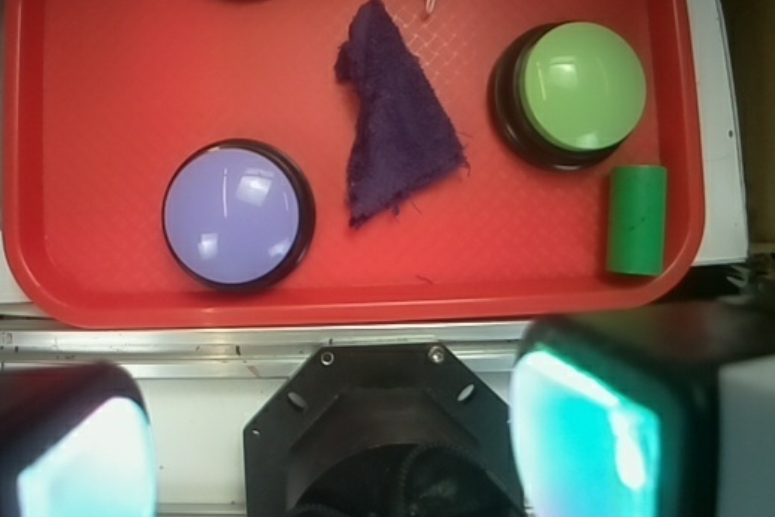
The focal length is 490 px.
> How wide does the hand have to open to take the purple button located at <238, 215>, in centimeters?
8.1
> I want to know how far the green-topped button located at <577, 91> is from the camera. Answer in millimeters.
265
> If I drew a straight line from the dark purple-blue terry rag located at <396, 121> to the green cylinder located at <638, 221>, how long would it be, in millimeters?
149
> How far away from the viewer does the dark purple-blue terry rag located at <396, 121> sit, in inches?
10.6
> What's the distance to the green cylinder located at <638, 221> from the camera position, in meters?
0.274
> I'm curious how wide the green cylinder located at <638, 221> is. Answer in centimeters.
3.1
